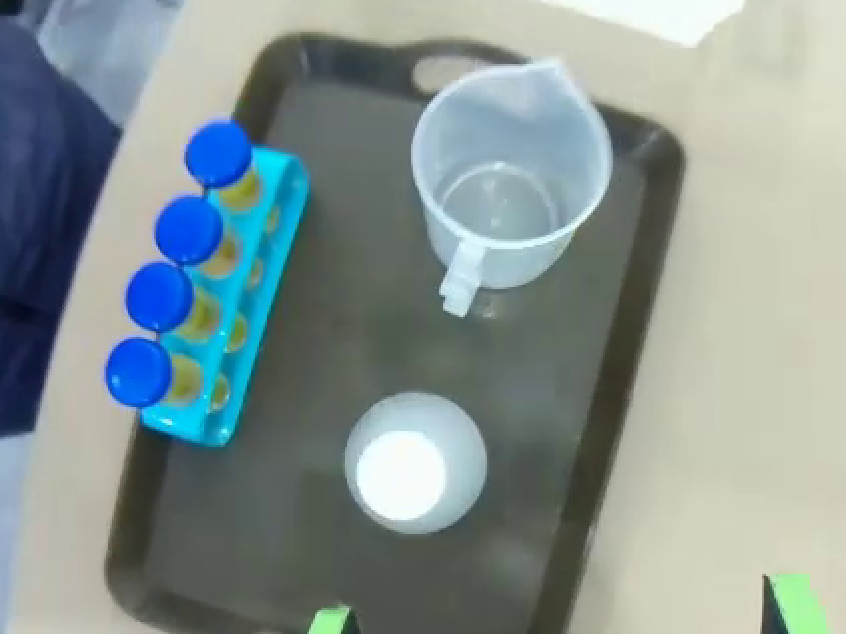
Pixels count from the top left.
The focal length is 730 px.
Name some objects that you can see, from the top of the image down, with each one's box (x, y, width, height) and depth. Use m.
white plastic cup: [411, 60, 202, 257]; 0.444 m
blue test tube rack: [140, 148, 171, 299]; 0.414 m
white plastic cup: [345, 393, 142, 141]; 0.300 m

